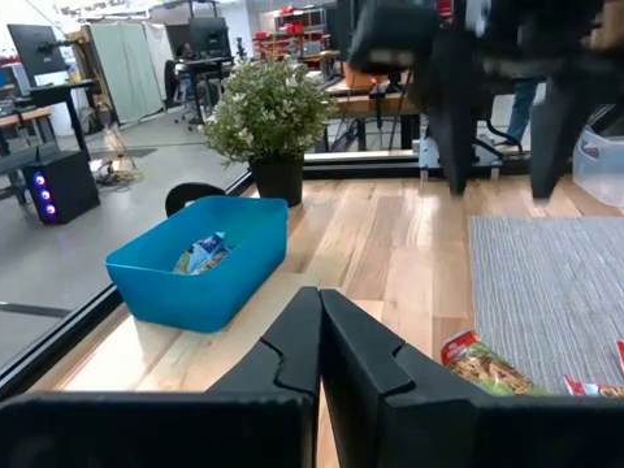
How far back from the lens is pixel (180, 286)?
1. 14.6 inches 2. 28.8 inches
1.
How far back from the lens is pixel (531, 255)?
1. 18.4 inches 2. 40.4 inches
1.
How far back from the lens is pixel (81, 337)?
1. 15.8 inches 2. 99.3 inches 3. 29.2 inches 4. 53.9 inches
1.
